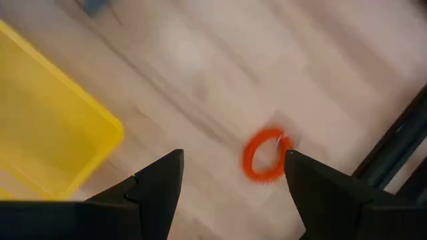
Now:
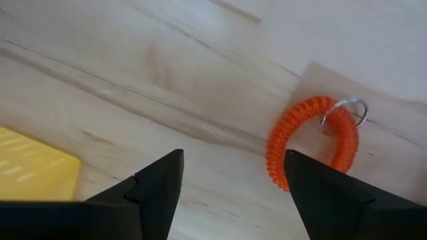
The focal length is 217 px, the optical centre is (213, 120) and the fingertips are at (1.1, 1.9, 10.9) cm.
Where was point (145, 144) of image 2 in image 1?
[171, 126]
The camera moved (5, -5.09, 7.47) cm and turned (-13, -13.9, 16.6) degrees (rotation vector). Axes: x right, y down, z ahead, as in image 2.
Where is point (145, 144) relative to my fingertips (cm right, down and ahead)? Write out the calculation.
Same point in image 1: (171, 126)
Lens distortion: small
Without the rotation = (171, 126) rotated by (13, 13.9, -16.6) degrees = (220, 81)
Parallax in x = 220 - 145 = 75 px
Pixels from centre = 220 - 213 = 7 px
Depth = (focal length * move right - pixels from centre * move ahead) / parallax = (217 * 5 - 7 * 7.47) / 75 = (1085 - 52.29) / 75 = 1032.71 / 75 = 13.8 cm
Right of the camera = (x - centre x) * depth / focal length = (145 - 213) * 13.8 / 217 = -4.3 cm
Down from the camera = (y - centre y) * depth / focal length = (144 - 120) * 13.8 / 217 = 1.5 cm
From the fingertips = (right, down, depth) - fingertips = (-4.3, 1.5, 13.8) - (1.1, 1.9, 10.9) = (-5.4, -0.4, 2.9) cm
Is that point where the fingertips would close? no
